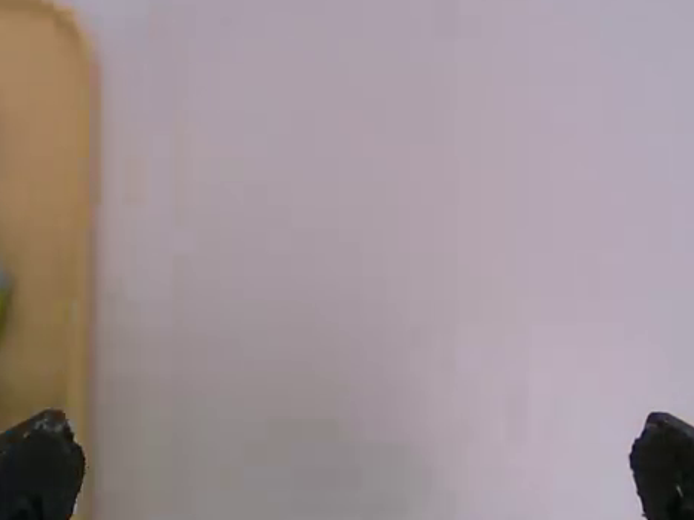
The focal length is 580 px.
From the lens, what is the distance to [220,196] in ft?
0.733

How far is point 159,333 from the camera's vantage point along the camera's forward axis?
0.211 meters

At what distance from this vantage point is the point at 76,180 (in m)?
0.220

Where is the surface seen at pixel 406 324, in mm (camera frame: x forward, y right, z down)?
(217, 22, 24)

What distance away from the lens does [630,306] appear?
22.3 cm

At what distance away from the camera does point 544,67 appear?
244 mm

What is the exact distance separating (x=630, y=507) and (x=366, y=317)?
0.378 feet

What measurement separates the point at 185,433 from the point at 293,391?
0.040m

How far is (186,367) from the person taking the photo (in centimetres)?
20.9

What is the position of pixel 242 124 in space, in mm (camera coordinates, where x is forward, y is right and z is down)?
(231, -42, -55)

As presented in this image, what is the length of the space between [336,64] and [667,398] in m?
0.183

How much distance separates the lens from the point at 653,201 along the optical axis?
0.233m

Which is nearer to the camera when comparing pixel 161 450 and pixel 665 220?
pixel 161 450

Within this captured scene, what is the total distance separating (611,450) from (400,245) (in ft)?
0.349

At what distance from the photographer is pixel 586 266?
0.225 meters

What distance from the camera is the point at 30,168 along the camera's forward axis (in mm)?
221

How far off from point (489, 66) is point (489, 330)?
112 millimetres

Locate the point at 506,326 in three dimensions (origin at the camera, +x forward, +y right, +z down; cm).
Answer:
(21.9, 6.0, 2.5)

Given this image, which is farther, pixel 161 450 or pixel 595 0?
pixel 595 0

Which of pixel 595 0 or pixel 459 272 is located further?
pixel 595 0
